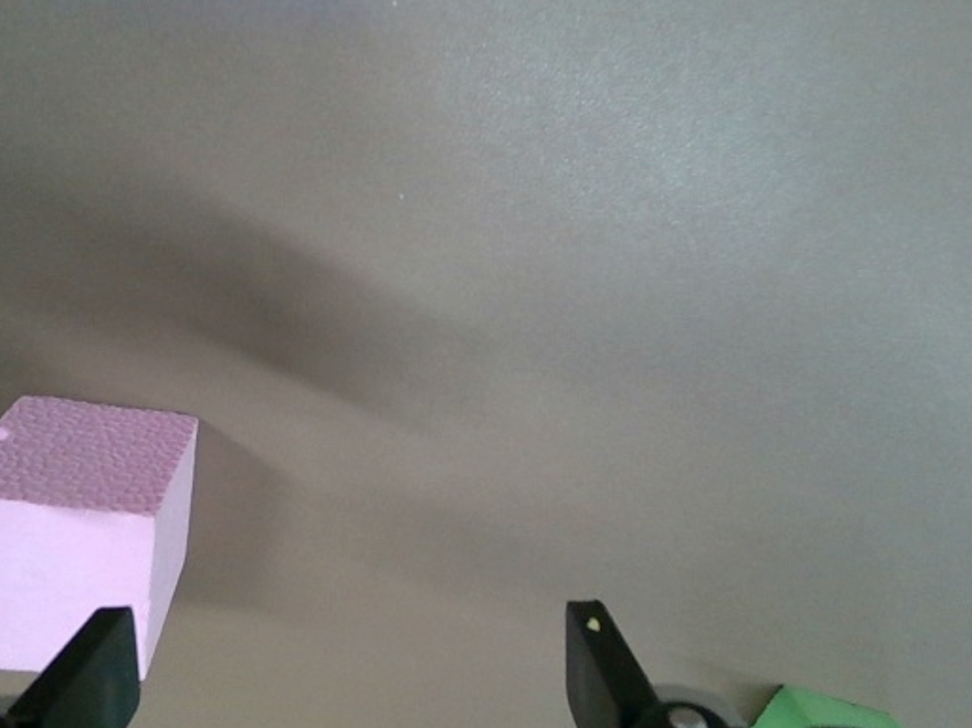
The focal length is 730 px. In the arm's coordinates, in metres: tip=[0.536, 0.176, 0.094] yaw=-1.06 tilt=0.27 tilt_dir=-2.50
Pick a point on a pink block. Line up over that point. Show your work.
Pink block: pixel (59, 517)
Spot straight below the gripper: (356, 415)
Gap right in the picture ≈ -0.080 m
Gap up in the picture ≈ 0.001 m
Picture right, in the arm's axes = (cos(yaw), sin(yaw)) = (cos(-1.06), sin(-1.06)) = (0.489, -0.872)
Picture up, in the arm's axes = (-sin(yaw), cos(yaw)) = (0.872, 0.489)
Move = gap right × picture right + gap up × picture up = -0.080 × (0.489, -0.872) + 0.001 × (0.872, 0.489) = (-0.038, 0.070) m
New position = tip + move = (0.536, 0.176) + (-0.038, 0.070) = (0.498, 0.246) m
Length of the move = √((-0.038)² + 0.070²) = 0.080 m
Already lined up (within 0.02 m)? 0.080 ≥ 0.02, so no
